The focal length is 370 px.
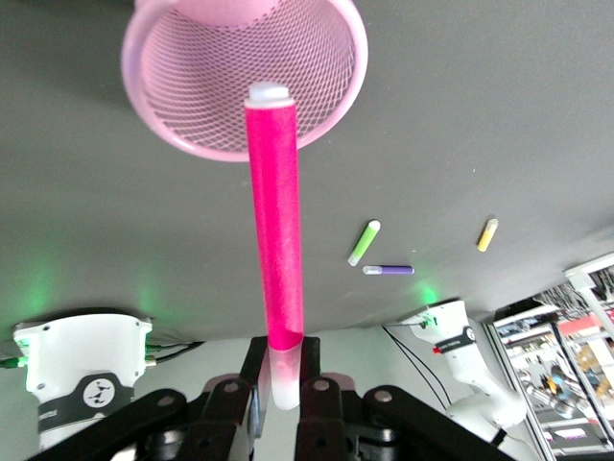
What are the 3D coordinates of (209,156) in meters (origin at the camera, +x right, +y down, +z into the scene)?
(-0.046, -0.036, 0.171)

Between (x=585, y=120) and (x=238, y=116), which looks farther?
(x=585, y=120)

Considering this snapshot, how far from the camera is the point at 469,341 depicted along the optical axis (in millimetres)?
1179

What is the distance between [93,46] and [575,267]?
4.851ft

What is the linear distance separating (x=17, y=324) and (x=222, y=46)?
0.545 m

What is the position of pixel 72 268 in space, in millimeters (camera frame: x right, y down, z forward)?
(-273, 39, 424)

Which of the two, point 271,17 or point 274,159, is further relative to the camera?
point 271,17

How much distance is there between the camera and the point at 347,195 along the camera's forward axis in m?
0.428

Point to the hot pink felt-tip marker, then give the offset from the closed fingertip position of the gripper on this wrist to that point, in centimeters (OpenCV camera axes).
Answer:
(272, 240), offset (-0.1, -6.0, -4.9)

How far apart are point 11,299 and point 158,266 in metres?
0.181

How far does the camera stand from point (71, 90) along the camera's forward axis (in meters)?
0.229

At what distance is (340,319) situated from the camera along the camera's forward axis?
1042mm

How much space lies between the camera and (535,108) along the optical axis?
1.196 feet

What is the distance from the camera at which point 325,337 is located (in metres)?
1.159

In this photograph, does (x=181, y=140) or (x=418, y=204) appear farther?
(x=418, y=204)

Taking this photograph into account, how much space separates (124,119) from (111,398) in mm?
426

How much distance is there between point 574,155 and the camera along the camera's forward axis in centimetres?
48.0

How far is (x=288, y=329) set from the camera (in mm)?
138
